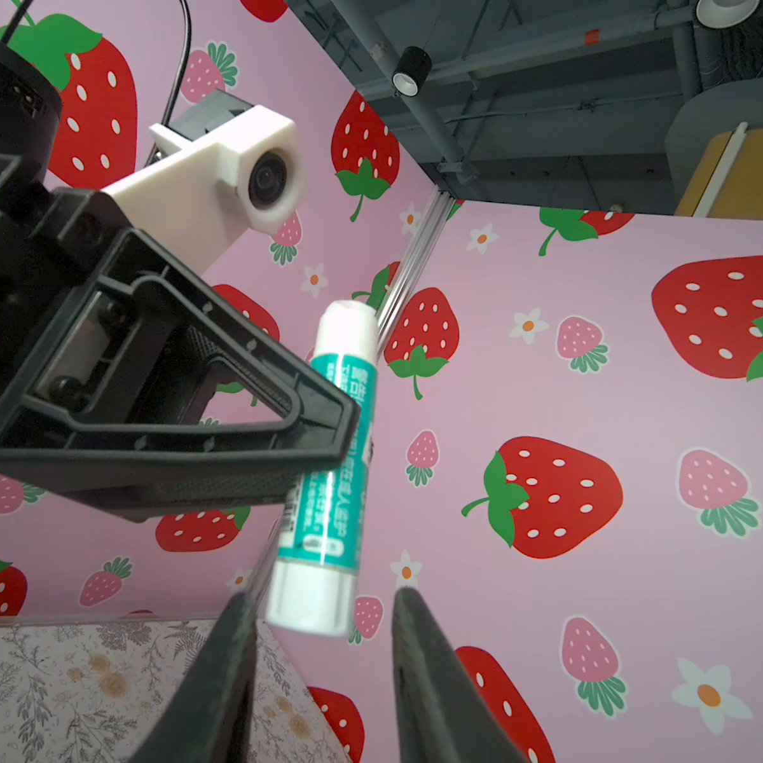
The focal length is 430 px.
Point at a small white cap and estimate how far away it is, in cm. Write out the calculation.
Location: (309, 605)
Opposite edges: (269, 592), (354, 606)
Size in the image = sqrt((354 - 269)^2 + (606 - 592)^2) = 86 px
True size ≈ 1.8 cm
Distance from the camera = focal length * true size / size in the image = 430 * 1.8 / 86 = 9.0 cm
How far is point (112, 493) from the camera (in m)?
0.113
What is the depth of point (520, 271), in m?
0.735
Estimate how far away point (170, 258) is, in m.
0.113
